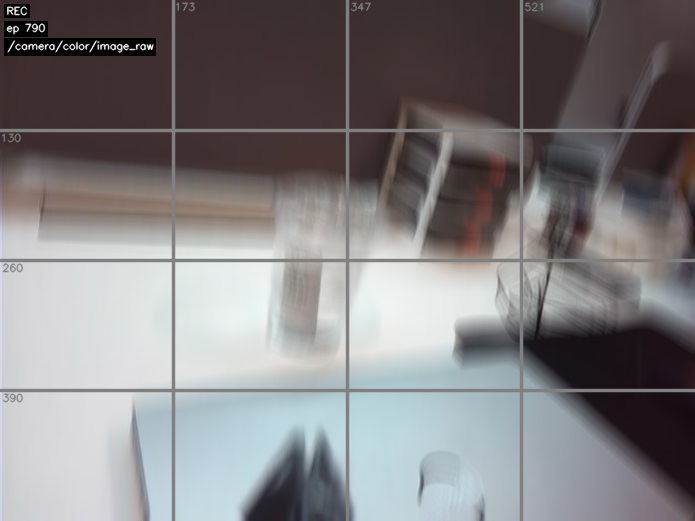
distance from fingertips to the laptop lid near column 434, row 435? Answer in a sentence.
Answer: The distance separating the laptop lid near column 434, row 435 from the fingertips is 10.0 inches.
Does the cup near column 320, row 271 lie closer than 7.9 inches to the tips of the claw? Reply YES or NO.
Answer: NO.
